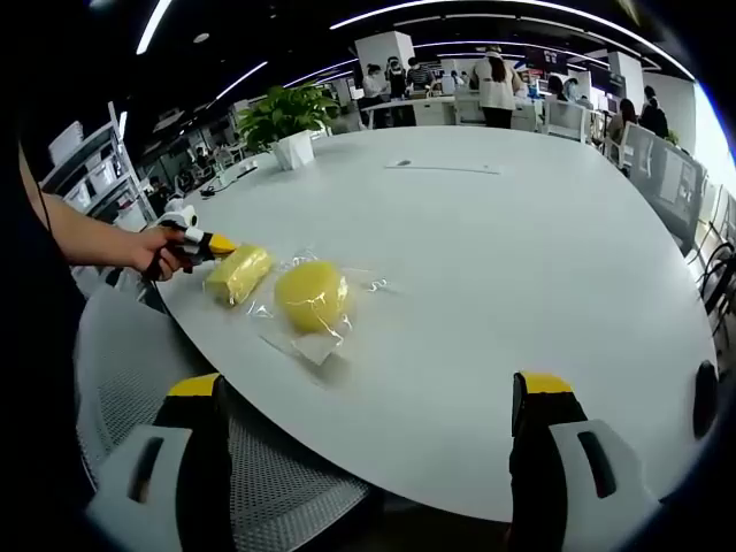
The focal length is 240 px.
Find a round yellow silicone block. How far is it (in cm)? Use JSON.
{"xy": [311, 292], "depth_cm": 23.8}
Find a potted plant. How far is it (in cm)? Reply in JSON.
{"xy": [280, 123], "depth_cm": 65.7}
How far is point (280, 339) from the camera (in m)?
0.251
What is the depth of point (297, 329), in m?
0.256
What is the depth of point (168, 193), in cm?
385.4
